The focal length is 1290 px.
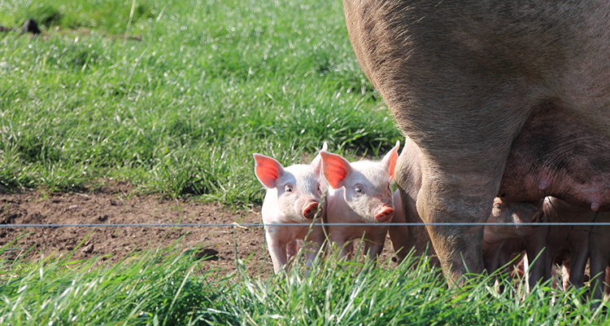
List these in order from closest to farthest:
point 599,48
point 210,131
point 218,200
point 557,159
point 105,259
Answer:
1. point 599,48
2. point 557,159
3. point 105,259
4. point 218,200
5. point 210,131

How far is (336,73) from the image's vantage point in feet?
44.6

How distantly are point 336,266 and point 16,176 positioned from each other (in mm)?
4697

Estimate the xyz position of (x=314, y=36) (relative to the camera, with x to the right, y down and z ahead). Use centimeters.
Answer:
(12, -159, 1620)

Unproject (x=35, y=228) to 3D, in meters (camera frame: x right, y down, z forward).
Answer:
(-1.67, 0.41, 7.97)

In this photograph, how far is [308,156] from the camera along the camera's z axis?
399 inches

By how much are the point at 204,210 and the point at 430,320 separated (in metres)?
4.51

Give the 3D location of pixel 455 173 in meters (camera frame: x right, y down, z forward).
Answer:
(0.67, 0.05, 5.70)

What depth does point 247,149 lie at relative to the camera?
9.85m

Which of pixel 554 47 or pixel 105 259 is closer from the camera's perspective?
pixel 554 47

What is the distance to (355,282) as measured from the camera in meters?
4.61

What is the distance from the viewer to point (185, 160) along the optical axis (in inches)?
372

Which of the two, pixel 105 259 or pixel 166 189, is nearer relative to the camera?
pixel 105 259

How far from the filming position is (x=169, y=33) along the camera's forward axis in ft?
53.0

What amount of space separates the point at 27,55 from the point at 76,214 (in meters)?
5.09

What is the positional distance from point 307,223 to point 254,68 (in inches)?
301

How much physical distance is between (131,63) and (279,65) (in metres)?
1.61

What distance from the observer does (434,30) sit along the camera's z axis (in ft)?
16.4

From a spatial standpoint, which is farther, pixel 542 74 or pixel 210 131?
pixel 210 131

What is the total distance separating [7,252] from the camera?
7.20m

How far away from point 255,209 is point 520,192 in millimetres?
2841

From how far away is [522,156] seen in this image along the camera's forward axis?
601 centimetres

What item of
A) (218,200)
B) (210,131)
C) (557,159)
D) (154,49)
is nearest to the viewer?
(557,159)
